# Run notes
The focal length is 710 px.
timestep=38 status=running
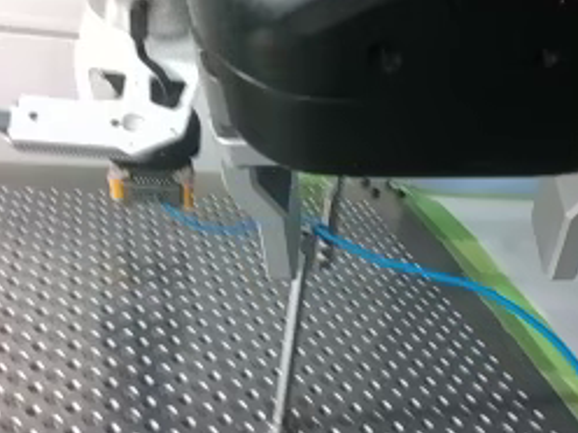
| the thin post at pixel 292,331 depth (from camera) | 37.8 cm |
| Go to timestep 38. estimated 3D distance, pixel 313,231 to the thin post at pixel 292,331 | 5.8 cm |
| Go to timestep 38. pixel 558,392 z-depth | 47.0 cm |
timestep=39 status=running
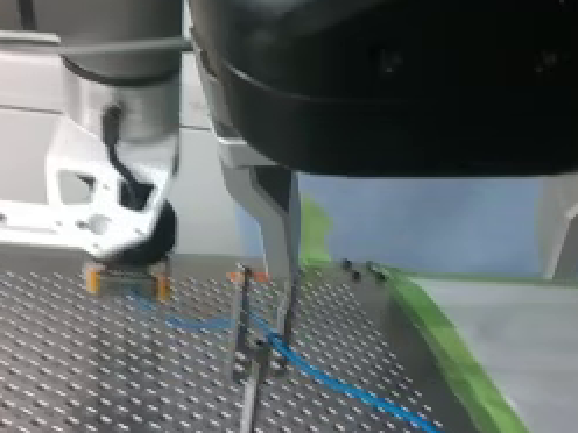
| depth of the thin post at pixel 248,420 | 37.6 cm |
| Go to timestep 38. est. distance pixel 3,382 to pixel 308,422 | 17.4 cm |
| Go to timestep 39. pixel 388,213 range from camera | 103.6 cm |
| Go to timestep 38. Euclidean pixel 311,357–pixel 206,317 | 8.2 cm |
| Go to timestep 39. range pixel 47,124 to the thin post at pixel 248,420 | 87.2 cm |
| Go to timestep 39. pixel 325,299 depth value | 71.0 cm |
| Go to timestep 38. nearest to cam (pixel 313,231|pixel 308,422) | pixel 313,231 |
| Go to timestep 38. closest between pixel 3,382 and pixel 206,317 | pixel 3,382 |
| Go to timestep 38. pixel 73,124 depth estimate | 42.8 cm |
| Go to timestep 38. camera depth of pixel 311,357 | 47.5 cm |
